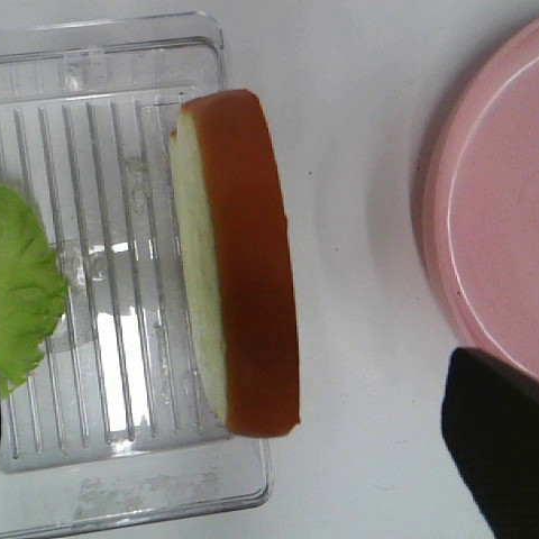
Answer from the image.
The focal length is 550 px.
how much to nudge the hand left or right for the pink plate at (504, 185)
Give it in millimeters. Right: 139 mm.
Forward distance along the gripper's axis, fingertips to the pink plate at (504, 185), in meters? ~0.16 m.
